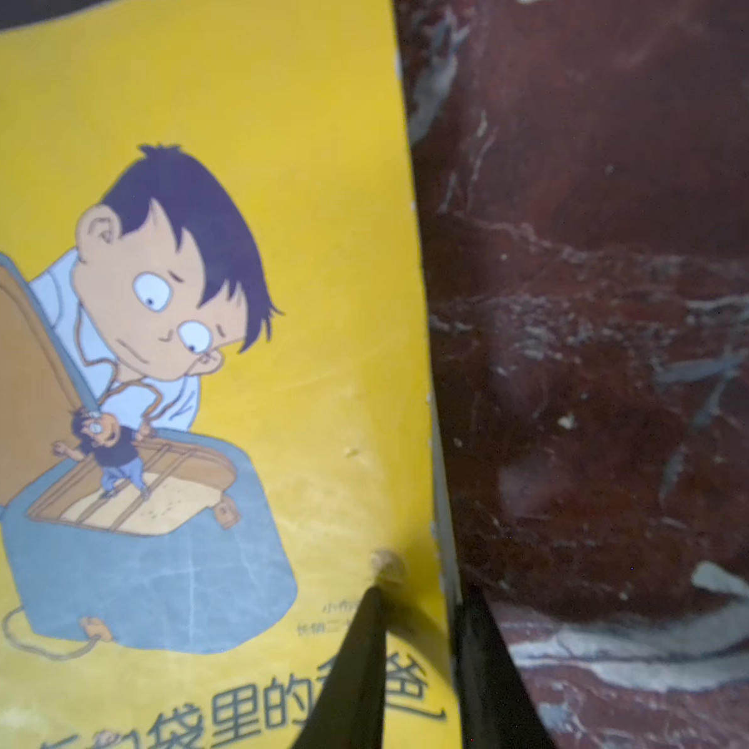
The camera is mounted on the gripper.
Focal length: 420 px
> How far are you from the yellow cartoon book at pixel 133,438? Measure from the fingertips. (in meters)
Roughly 0.078 m.
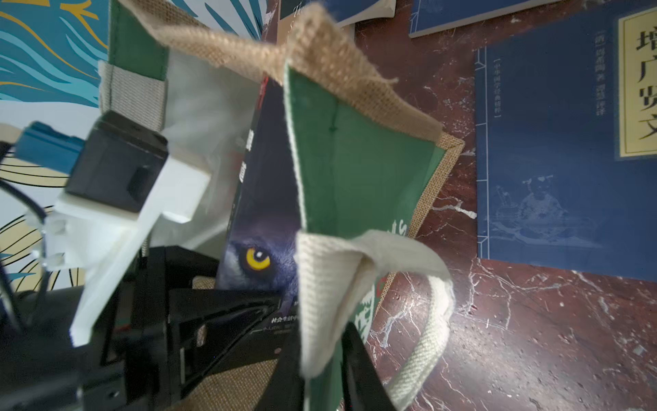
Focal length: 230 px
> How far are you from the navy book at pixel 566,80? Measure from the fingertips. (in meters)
Roughly 0.252 m.
